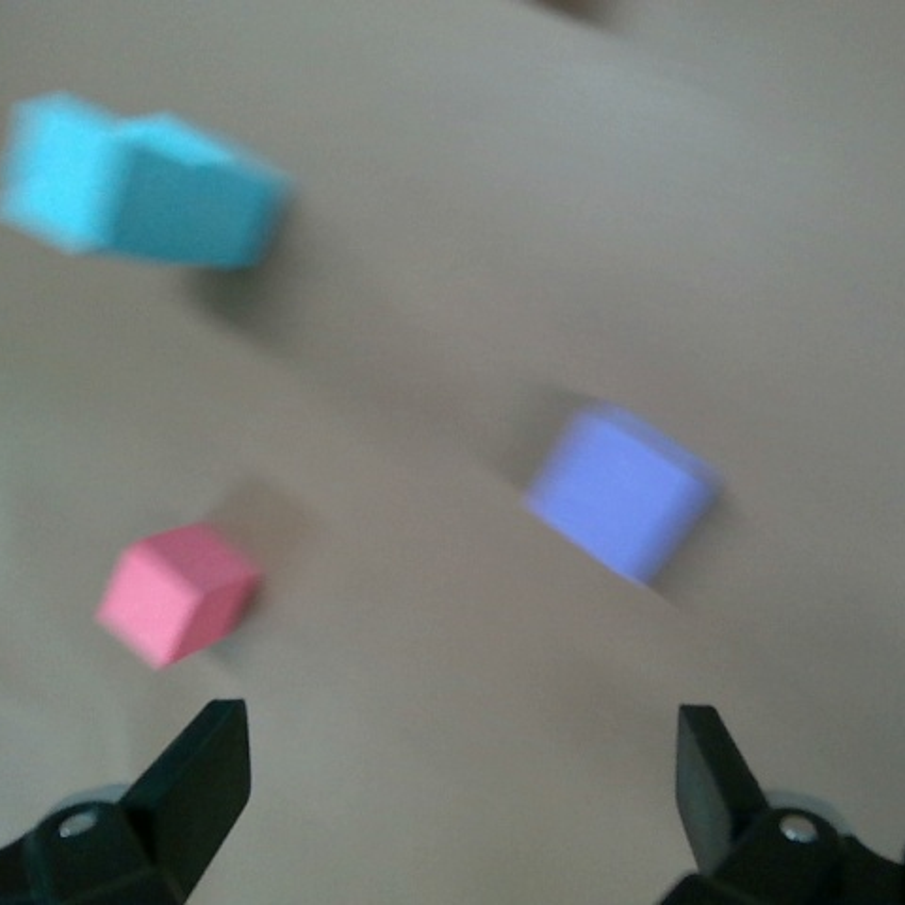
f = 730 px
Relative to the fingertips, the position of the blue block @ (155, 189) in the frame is higher.
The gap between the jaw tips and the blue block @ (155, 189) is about 14.0 inches.
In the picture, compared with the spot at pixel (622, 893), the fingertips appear higher.
